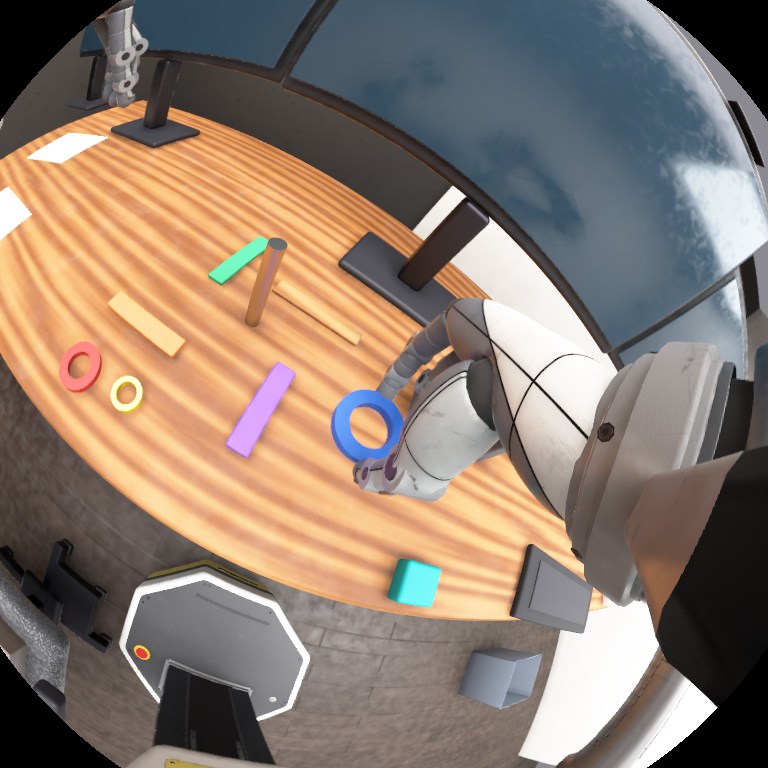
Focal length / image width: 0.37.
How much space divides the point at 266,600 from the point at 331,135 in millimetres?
2408

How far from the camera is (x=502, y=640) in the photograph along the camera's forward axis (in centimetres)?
110.3

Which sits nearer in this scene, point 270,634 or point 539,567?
point 539,567

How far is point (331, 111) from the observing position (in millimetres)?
1203

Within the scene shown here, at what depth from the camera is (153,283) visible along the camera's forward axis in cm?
28.5

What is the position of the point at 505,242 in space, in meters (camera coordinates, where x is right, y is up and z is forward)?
(0.809, 0.943, 1.585)

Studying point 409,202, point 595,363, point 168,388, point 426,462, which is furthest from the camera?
point 409,202

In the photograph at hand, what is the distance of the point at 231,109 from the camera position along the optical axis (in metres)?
1.180

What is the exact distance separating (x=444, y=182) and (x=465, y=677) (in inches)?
116.36

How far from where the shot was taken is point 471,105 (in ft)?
0.843

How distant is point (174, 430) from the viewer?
246 millimetres

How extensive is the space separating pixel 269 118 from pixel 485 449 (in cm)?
243.7

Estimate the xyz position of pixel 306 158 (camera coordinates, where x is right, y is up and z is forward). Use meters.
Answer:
(-0.558, 1.624, 1.509)

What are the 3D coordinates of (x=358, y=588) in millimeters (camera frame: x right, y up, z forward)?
(-31, -249, 278)

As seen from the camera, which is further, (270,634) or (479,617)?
(270,634)

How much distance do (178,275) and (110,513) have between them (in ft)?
2.964

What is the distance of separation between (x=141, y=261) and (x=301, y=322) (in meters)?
0.285

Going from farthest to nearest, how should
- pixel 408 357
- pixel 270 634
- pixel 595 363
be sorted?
pixel 270 634 → pixel 408 357 → pixel 595 363

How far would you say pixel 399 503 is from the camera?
36.2 centimetres

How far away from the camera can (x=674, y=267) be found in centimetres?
29.6

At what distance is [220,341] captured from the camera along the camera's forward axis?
0.318m

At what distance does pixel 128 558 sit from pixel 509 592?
1.120 meters

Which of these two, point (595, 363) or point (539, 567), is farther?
point (539, 567)
